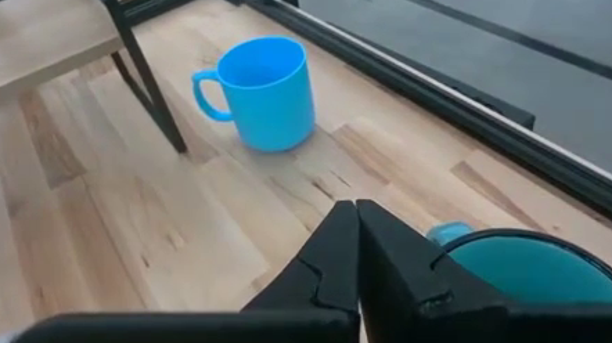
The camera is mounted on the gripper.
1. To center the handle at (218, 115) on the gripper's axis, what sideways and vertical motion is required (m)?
Left: 0.107 meters; down: 0.090 meters.
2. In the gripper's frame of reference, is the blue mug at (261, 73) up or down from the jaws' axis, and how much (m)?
Down: 0.045 meters.
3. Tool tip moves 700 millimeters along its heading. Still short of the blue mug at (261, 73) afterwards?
No.
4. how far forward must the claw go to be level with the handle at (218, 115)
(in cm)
Approximately 36.1 centimeters.
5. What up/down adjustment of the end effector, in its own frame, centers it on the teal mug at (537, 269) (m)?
Down: 0.095 meters.
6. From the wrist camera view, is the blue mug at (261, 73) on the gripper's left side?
Yes.
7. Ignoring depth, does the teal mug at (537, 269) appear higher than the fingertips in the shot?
No.
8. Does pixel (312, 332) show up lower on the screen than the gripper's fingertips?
Yes.
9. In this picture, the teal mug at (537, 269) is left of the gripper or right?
Right.
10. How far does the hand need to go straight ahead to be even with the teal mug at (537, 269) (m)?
Approximately 0.105 meters.
